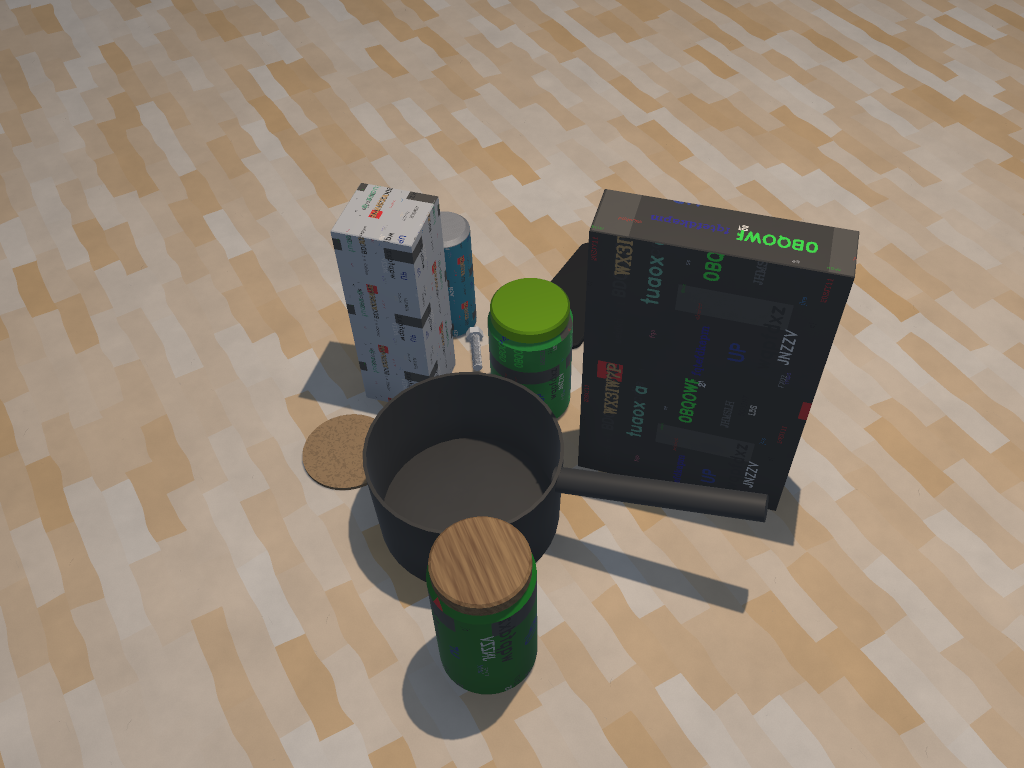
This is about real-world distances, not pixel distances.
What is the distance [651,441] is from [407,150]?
581mm

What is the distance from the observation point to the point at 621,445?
2.864ft

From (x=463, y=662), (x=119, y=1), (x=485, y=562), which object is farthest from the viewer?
(x=119, y=1)

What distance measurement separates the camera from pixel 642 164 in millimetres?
1212

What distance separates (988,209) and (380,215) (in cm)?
74.8

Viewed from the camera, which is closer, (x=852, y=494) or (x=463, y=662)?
(x=463, y=662)

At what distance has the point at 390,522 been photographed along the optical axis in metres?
0.79

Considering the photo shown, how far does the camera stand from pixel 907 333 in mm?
1017

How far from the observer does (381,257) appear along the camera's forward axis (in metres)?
0.82

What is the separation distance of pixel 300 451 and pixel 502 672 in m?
0.32

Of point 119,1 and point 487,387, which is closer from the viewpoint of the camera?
point 487,387

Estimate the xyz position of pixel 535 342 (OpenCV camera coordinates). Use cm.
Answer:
(2.1, -3.7, 85.5)

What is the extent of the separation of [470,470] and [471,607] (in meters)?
0.26

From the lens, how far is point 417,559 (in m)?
0.81

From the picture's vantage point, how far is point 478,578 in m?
0.68

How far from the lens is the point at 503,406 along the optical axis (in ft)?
2.93

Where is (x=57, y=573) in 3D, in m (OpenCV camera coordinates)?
(-0.402, 0.168, 0.856)
